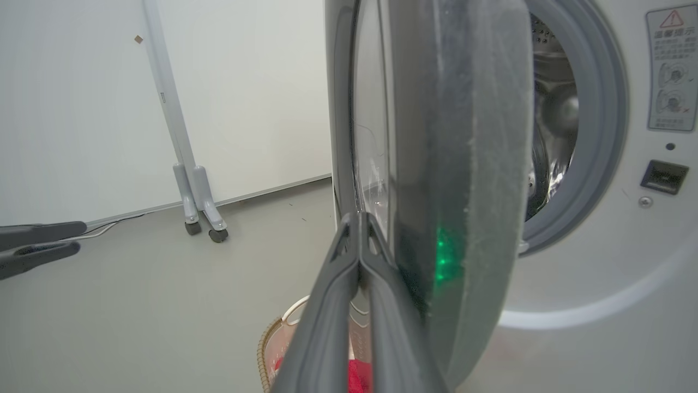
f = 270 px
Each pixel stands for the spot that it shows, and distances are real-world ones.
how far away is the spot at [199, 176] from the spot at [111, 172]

29.8 cm

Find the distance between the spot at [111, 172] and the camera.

93.4 cm

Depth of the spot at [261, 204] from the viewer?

124.6 cm

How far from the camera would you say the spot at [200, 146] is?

97.7 cm

